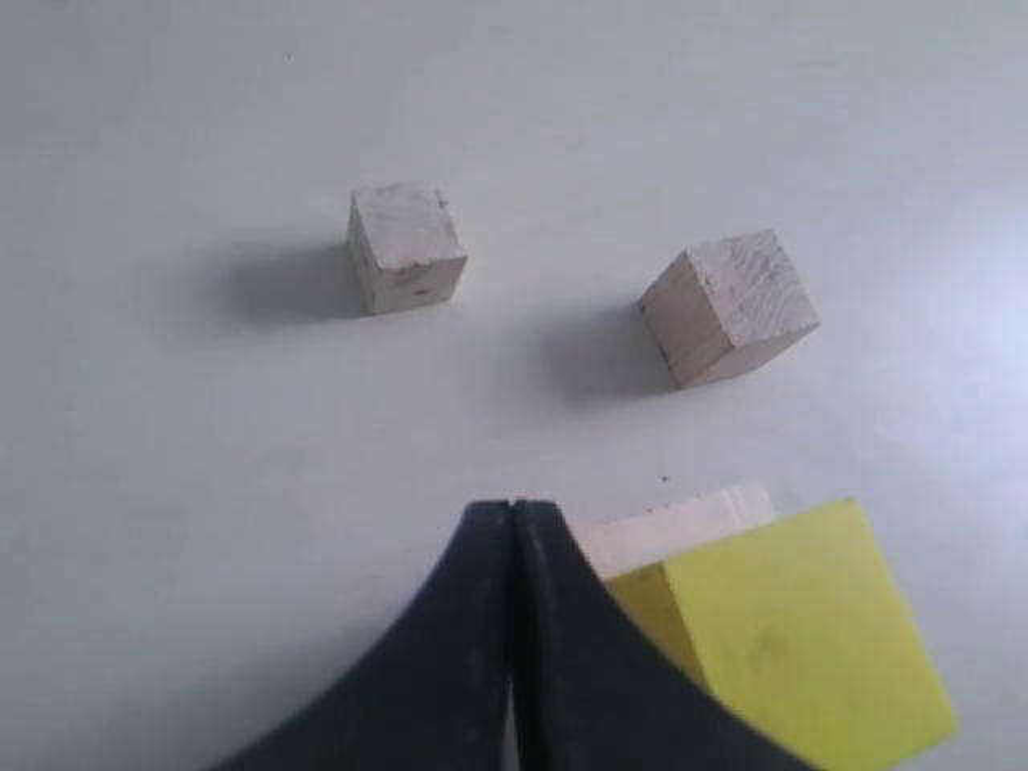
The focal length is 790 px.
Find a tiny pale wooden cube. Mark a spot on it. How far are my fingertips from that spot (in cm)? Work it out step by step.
Where the fingertips would meet: pixel (521, 560), depth ≈ 12.0 cm
Tiny pale wooden cube: pixel (726, 305), depth ≈ 34.0 cm
Forward = object depth - fingertip depth = 34.0 - 12.0 = 22.0 cm
Right of the fingertips ≈ 9.1 cm
Down from the fingertips ≈ -5.1 cm
Straight-line distance = √(forward² + right² + down²) = √(22.0² + 9.1² + (-5.1)²) = 24.3 cm
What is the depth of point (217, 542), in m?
0.30
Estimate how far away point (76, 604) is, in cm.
28.0
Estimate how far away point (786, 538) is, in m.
0.20
